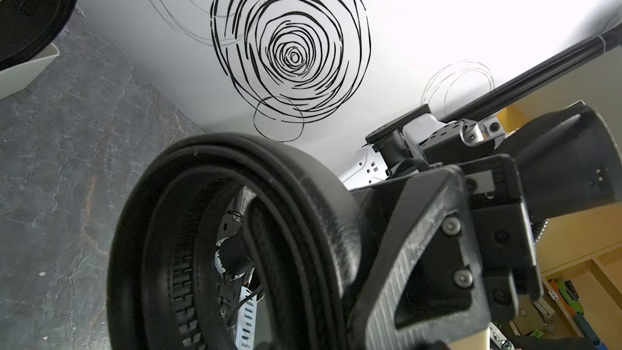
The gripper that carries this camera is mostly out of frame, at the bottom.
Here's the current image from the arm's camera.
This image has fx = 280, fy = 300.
What is the fingertip distance to the coiled black belt located at 36,24? (Unit: cm) Leave out the unit.
Answer: 41.4
